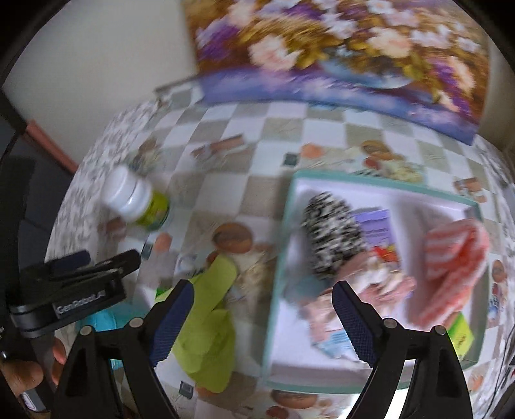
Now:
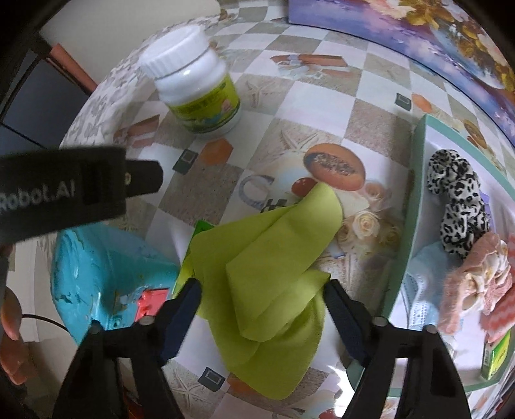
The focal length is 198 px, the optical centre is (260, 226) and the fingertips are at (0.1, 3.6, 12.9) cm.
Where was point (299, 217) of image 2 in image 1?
[207, 279]
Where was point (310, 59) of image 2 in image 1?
[218, 146]
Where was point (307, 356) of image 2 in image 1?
[230, 363]
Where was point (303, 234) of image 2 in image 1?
[210, 289]
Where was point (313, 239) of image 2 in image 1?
[215, 292]
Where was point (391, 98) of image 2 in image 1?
[279, 161]
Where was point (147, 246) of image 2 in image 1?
[133, 308]
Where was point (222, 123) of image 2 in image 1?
[161, 223]
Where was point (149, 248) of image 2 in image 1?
[134, 309]
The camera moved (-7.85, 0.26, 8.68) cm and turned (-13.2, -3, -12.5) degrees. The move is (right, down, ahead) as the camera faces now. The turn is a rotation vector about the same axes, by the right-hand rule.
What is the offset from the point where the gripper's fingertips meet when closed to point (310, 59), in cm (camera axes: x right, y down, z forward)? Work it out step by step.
In image 1: (218, 146)
Lens distortion: too large to triangulate
Depth ~ 17.3 cm
Right of the camera ~ 6.1 cm
Down from the camera ~ -20.6 cm
Offset = (right, down, depth) - fingertips = (6.1, -20.6, 17.3) - (0.1, 3.6, 12.9) = (6.0, -24.2, 4.4) cm
Between the fingers? no
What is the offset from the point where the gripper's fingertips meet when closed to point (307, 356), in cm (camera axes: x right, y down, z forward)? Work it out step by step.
In image 1: (230, 363)
Lens distortion: too large to triangulate
Depth ~ 11.1 cm
Right of the camera ~ 3.2 cm
Down from the camera ~ 8.8 cm
Offset = (right, down, depth) - fingertips = (3.2, 8.8, 11.1) - (0.1, 3.6, 12.9) = (3.1, 5.2, -1.8) cm
Between the fingers? no
